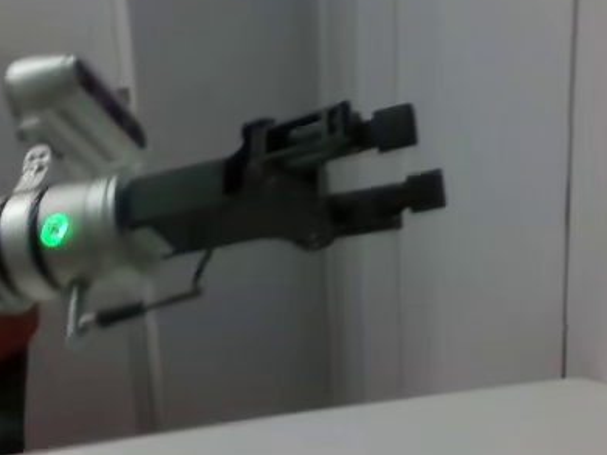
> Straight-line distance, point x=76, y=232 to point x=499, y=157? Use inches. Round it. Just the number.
21
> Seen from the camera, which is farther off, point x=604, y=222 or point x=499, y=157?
point x=499, y=157
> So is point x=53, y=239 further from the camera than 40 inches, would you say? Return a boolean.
false
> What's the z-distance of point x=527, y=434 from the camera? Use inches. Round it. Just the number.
29
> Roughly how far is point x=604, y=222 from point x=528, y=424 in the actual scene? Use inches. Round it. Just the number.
7
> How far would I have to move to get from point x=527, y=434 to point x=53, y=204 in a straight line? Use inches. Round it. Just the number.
16
